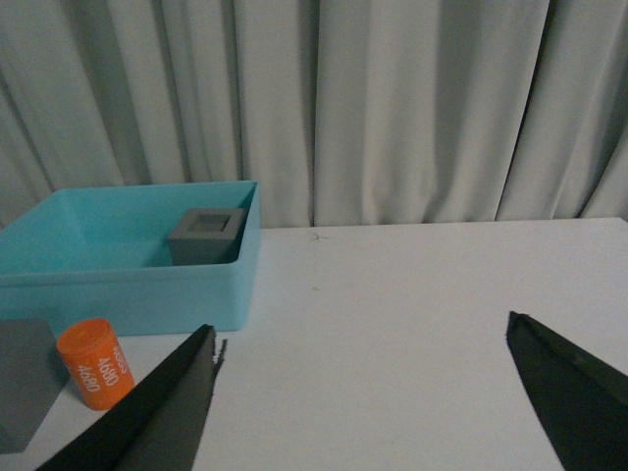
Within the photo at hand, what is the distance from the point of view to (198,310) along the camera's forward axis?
0.449 metres

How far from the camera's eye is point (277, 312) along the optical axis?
0.507 meters

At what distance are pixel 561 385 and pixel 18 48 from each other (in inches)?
27.00

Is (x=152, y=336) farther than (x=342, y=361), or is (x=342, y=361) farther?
(x=152, y=336)

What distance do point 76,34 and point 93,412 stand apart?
1.599ft

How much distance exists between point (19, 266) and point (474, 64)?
0.675m

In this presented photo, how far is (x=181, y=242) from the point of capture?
50.3 cm

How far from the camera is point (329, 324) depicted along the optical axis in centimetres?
48.7

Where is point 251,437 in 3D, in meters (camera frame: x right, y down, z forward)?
(-0.058, 0.182, 0.360)

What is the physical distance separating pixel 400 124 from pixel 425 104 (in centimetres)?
4.5

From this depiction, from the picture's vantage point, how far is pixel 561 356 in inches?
3.16

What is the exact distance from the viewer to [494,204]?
2.212 ft

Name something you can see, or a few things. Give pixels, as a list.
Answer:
- box [127,295]

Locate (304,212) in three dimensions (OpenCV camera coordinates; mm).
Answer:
(-18, -49, 688)

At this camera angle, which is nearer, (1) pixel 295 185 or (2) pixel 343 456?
(2) pixel 343 456

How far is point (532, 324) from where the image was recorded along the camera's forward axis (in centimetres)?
9.2

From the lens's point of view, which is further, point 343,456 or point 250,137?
point 250,137

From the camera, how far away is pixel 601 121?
1.969 ft
